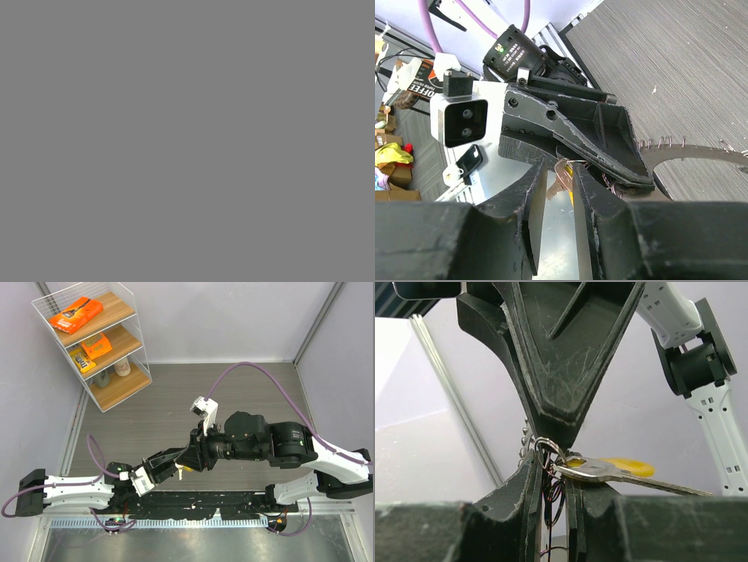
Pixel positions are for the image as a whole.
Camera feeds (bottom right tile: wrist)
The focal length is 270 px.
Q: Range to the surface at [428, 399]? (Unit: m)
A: 0.907 meters
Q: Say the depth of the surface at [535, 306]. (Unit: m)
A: 0.109 meters
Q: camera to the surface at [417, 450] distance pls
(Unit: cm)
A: 81.7 centimeters
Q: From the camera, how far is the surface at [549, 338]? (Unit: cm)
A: 9.9 centimeters
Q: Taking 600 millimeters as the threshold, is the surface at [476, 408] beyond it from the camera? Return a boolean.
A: true
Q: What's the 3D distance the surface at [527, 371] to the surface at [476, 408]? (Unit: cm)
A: 92.3 centimeters
